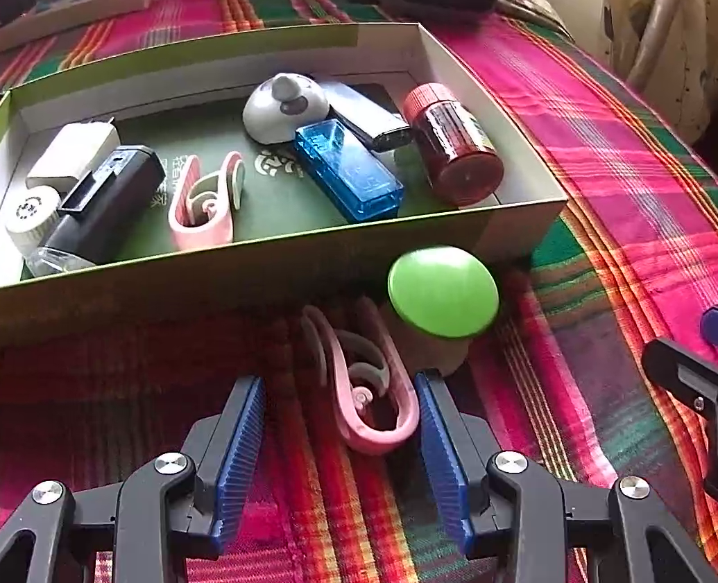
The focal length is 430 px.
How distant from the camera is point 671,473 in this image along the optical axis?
12.0cm

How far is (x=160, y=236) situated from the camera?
0.152 meters

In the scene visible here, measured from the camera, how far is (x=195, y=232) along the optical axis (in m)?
0.133

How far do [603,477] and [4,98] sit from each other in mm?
319

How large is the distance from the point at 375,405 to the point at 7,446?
12.4 cm

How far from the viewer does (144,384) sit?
0.122 metres

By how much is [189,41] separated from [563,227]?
0.208m

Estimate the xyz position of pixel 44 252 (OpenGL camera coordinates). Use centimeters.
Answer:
(-10.6, 1.2, -11.6)

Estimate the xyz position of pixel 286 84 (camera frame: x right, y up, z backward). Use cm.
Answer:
(-3.2, 9.3, -17.5)

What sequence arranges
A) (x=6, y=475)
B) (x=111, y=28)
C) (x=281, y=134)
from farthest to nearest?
(x=111, y=28), (x=281, y=134), (x=6, y=475)

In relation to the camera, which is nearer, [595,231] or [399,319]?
[399,319]

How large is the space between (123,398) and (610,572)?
137mm

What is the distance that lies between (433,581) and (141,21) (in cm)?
42.5

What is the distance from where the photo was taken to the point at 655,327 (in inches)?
6.25

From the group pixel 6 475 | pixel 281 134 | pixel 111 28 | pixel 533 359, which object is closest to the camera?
pixel 6 475

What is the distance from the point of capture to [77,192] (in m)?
0.133

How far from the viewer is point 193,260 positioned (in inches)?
4.35

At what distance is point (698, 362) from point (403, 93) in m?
0.200

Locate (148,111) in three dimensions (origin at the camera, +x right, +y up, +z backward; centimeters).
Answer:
(-11.2, 9.6, -19.5)

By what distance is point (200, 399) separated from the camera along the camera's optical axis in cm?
12.3

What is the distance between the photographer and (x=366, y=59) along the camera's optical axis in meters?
0.221

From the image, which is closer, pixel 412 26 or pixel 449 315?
pixel 449 315

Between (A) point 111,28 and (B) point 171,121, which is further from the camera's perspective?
(A) point 111,28
